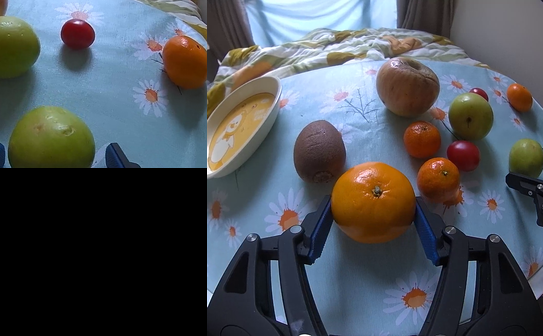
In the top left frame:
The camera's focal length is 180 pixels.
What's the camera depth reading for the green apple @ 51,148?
approx. 0.078 meters
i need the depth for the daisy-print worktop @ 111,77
approx. 0.168 meters
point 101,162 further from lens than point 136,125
no
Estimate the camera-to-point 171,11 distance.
approx. 0.623 meters
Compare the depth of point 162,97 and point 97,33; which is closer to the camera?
point 162,97
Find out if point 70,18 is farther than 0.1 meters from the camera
yes
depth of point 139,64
approx. 0.186 meters
